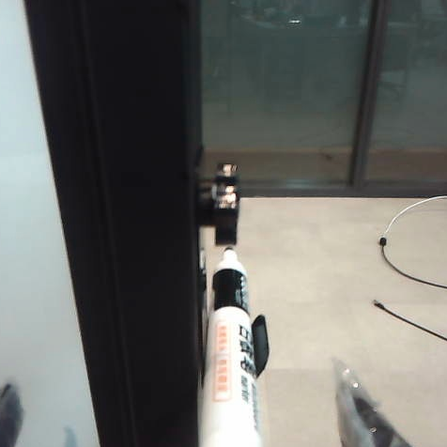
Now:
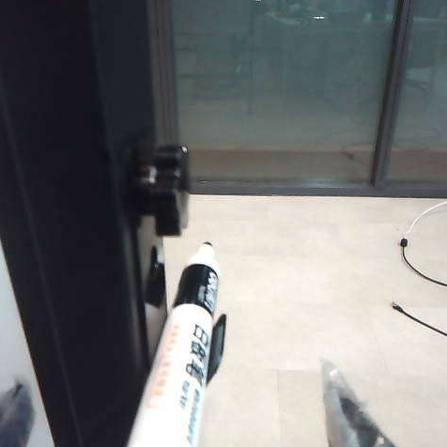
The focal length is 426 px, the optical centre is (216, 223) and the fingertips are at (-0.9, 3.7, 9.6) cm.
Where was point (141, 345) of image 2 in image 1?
[199, 344]
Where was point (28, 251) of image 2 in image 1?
[100, 258]
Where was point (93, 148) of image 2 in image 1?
[174, 170]
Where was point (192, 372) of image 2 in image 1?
[247, 368]
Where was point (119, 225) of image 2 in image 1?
[189, 236]
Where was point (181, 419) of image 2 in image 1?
[247, 411]
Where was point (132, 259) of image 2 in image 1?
[197, 266]
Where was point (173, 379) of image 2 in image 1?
[232, 375]
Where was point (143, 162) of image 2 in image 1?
[202, 179]
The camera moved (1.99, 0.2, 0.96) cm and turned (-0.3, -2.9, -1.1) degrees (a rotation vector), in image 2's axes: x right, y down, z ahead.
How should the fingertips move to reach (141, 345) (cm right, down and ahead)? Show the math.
Same point in image 1: (199, 344)
Lens distortion: small
With the camera's turn undone = (199, 344) rotated by (0.3, 2.9, 1.1) degrees = (218, 341)
Shift in x = 218 - 141 = 77 px
Pixels from centre = 218 - 216 = 2 px
Depth = (focal length * move right - pixels from centre * move ahead) / shift = (426 * 1.99 - 2 * 0.96) / 77 = (847.74 - 1.92) / 77 = 845.82 / 77 = 11.0 cm
Right of the camera = (x - centre x) * depth / focal length = (141 - 216) * 11.0 / 426 = -1.9 cm
Down from the camera = (y - centre y) * depth / focal length = (345 - 223) * 11.0 / 426 = 3.2 cm
From the fingertips = (right, down, depth) - fingertips = (-1.9, 3.2, 11.0) - (-0.9, 3.7, 9.6) = (-1.0, -0.5, 1.4) cm
Between the fingers? maybe
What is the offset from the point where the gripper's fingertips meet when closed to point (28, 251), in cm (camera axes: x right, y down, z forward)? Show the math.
Same point in image 1: (100, 258)
Lens distortion: small
With the camera's turn undone = (100, 258) rotated by (0.3, 2.9, 1.1) degrees = (122, 253)
Shift in x = 122 - 28 = 94 px
Pixels from centre = 122 - 216 = -94 px
Depth = (focal length * move right - pixels from centre * move ahead) / shift = (426 * 1.99 - (-94) * 0.96) / 94 = (847.74 - (-90.24)) / 94 = 937.98 / 94 = 10.0 cm
Right of the camera = (x - centre x) * depth / focal length = (28 - 216) * 10.0 / 426 = -4.4 cm
Down from the camera = (y - centre y) * depth / focal length = (251 - 223) * 10.0 / 426 = 0.7 cm
From the fingertips = (right, down, depth) - fingertips = (-4.4, 0.7, 10.0) - (-0.9, 3.7, 9.6) = (-3.5, -3.0, 0.4) cm
Between the fingers? no
